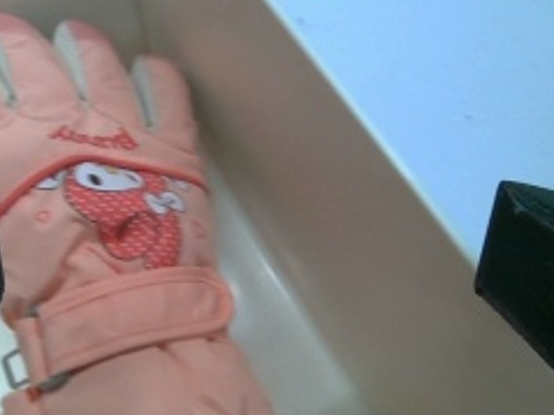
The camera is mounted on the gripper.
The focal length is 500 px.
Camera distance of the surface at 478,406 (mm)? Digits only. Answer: 133
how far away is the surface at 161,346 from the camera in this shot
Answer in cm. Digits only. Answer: 15.1
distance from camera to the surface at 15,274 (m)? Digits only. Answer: 0.149
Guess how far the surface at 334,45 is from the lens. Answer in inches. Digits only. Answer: 12.3
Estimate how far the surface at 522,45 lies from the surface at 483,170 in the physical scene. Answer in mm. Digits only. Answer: 94
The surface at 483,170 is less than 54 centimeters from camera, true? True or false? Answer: True.
